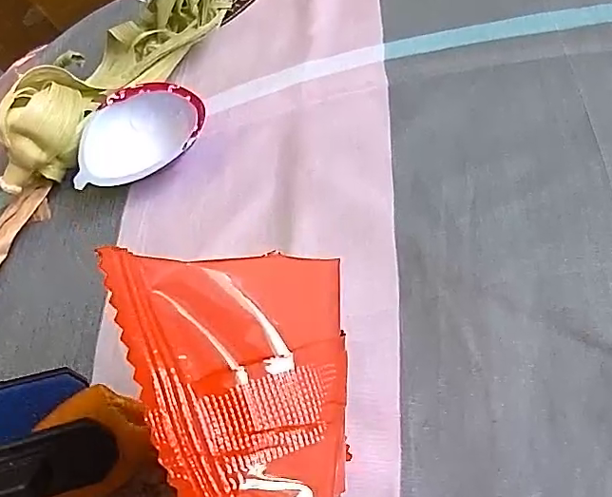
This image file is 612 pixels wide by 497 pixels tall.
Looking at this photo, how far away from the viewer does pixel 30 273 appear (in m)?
0.291

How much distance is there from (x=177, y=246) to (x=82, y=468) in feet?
0.423

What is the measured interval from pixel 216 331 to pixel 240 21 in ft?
0.936

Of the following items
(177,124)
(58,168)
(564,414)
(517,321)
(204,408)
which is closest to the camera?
(204,408)

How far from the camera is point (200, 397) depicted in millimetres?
76

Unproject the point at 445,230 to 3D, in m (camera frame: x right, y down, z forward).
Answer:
(0.047, -0.007, 0.194)

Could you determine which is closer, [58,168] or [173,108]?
[173,108]

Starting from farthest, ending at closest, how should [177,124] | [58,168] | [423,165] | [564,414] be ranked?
[58,168], [177,124], [423,165], [564,414]

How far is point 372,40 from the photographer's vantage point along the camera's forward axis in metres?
0.264

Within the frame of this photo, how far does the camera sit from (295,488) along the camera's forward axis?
7.4cm

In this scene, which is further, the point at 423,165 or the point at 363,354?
the point at 423,165

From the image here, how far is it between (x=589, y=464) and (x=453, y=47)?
0.585 feet

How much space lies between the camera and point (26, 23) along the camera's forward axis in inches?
34.10

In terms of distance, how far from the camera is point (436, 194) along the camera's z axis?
0.668ft

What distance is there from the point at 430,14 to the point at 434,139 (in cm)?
8.1

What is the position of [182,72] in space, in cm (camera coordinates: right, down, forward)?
(-6.9, -10.3, 32.2)

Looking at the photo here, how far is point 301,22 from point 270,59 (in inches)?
1.16

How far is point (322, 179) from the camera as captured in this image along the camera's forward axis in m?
0.230

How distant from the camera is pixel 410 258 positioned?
0.638 ft

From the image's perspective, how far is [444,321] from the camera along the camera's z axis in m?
0.177

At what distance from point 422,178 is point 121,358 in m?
0.138

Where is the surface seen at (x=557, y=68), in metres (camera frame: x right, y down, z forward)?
(0.098, -0.075, 0.211)

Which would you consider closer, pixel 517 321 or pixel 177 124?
pixel 517 321
